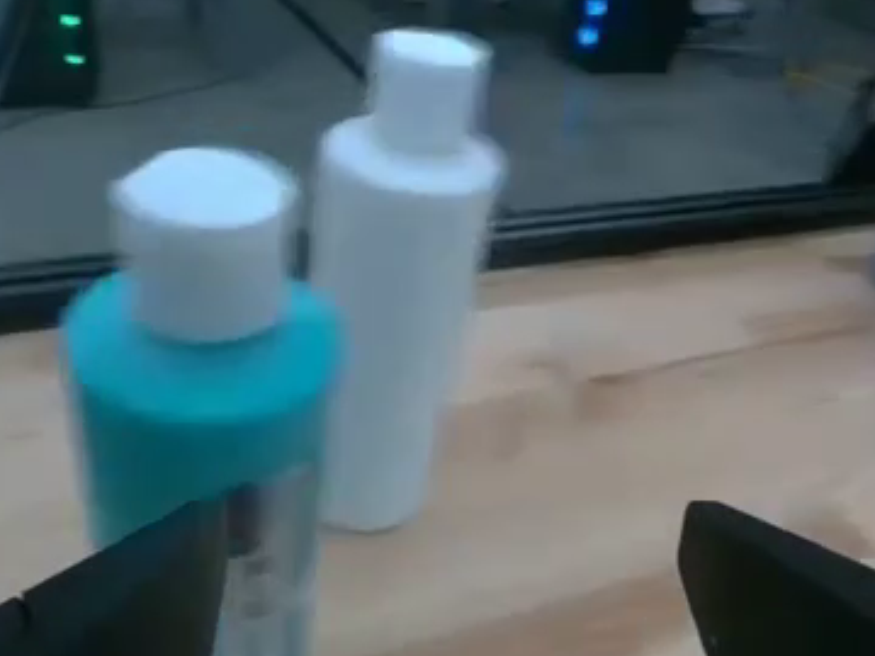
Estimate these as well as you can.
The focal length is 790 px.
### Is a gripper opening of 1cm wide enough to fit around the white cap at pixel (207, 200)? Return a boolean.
False

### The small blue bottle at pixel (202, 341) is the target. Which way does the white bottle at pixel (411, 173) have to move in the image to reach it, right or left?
Left.

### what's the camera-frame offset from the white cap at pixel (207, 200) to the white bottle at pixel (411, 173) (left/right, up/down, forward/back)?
Right 3.2cm; up 2.7cm; forward 8.0cm.

